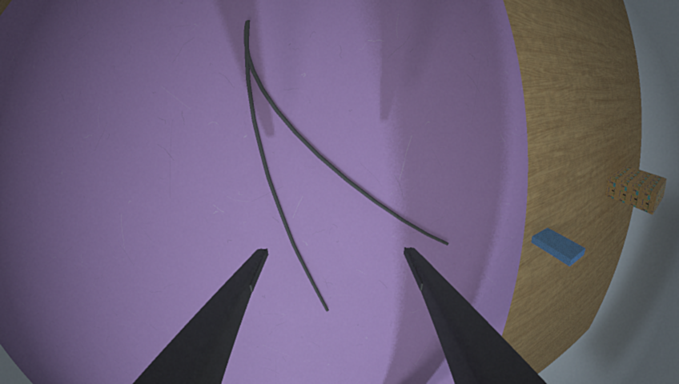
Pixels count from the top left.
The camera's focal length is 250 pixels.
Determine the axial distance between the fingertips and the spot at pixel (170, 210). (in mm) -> 52 mm.
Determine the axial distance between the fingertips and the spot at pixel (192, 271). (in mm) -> 51 mm.
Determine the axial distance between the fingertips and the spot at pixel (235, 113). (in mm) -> 64 mm.
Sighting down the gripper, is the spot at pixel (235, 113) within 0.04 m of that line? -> No.
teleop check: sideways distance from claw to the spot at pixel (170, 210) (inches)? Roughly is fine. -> Left by 5 in.
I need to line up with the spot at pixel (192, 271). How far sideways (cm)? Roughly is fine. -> Left by 13 cm.
